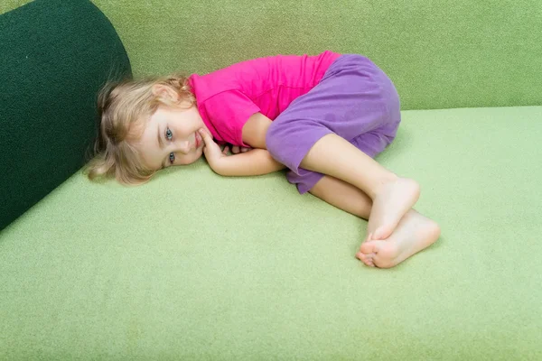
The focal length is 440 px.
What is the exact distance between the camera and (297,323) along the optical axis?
2.47 feet

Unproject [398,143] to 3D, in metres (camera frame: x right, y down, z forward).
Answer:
(0.35, -0.10, 1.20)

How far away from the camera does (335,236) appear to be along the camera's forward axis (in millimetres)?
908

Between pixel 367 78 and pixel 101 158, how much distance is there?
0.72 metres

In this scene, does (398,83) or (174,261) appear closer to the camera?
(174,261)

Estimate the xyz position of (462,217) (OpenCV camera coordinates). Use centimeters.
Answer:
(40, 8, 92)

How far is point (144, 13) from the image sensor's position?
4.19 feet

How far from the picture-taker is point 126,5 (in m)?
1.27

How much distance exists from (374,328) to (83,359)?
0.50 metres

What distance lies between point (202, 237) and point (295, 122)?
0.33 meters

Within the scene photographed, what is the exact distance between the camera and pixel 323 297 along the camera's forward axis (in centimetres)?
78

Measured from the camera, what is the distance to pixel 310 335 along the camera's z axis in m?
0.74

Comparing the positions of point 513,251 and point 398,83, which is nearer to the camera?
point 513,251

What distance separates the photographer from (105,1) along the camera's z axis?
49.8 inches

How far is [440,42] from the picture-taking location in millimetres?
1303

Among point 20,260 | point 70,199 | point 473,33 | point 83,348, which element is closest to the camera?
point 83,348

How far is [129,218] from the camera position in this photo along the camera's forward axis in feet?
3.25

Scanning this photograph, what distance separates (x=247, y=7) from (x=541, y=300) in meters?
1.02

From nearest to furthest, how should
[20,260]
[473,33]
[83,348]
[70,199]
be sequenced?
1. [83,348]
2. [20,260]
3. [70,199]
4. [473,33]

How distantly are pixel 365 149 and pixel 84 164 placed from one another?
2.43 ft

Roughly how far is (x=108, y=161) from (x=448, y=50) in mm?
1021

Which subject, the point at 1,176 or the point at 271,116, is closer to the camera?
the point at 1,176

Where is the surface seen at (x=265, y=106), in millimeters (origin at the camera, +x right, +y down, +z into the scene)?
(-16, -199, 1194)
